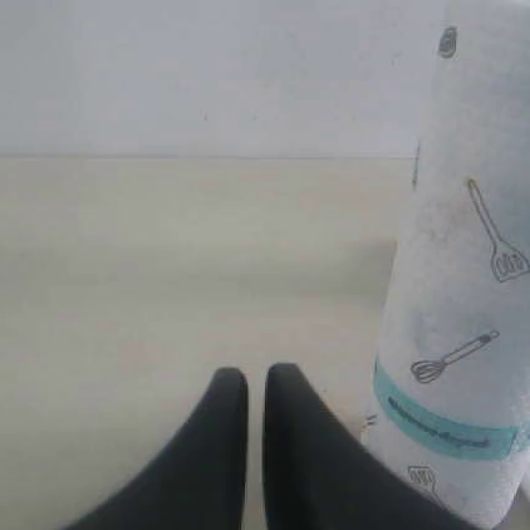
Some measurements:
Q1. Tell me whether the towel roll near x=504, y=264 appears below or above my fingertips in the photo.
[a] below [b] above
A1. [b] above

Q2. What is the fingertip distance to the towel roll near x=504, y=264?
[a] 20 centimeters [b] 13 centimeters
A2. [b] 13 centimeters

